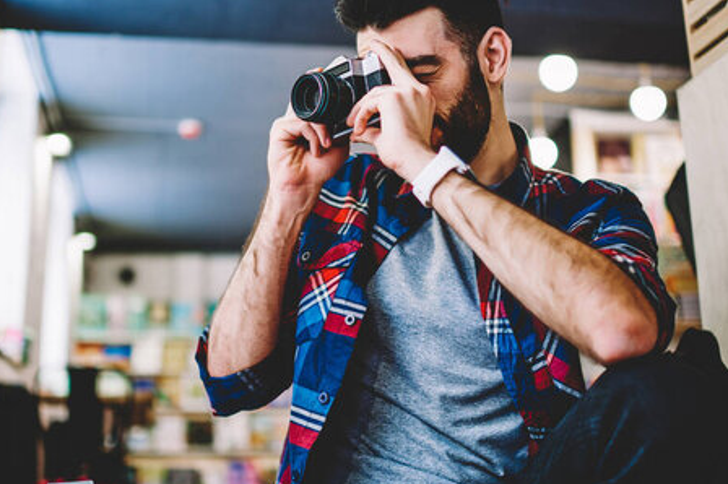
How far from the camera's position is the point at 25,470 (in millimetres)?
4073

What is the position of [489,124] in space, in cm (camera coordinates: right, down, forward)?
(19, -17, 123)

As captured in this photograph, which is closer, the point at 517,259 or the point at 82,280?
the point at 517,259

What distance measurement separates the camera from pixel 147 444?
736 centimetres

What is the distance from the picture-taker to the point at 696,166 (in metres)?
1.36

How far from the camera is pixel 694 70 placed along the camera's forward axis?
56.1 inches

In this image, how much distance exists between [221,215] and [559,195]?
6.61 metres

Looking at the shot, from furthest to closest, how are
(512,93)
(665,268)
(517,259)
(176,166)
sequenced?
1. (176,166)
2. (512,93)
3. (665,268)
4. (517,259)

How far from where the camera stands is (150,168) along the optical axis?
21.0 ft

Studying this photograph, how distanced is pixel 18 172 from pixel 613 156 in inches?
138

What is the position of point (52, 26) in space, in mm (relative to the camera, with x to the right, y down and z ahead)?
(-1266, -876, 3338)

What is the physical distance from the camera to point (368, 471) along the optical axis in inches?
37.8

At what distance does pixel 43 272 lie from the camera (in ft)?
17.9

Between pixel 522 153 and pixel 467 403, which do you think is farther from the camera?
pixel 522 153

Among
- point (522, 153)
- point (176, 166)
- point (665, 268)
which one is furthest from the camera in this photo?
point (176, 166)

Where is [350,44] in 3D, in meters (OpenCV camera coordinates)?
(-0.06, -0.91, 3.83)

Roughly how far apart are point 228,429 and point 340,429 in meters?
6.85

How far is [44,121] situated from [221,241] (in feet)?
10.4

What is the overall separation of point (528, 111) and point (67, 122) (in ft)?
10.2

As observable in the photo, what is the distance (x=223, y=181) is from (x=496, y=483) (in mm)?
5966

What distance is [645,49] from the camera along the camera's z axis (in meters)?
3.70

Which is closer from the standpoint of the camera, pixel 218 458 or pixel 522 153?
pixel 522 153

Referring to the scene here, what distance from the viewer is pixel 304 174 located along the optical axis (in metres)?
1.14
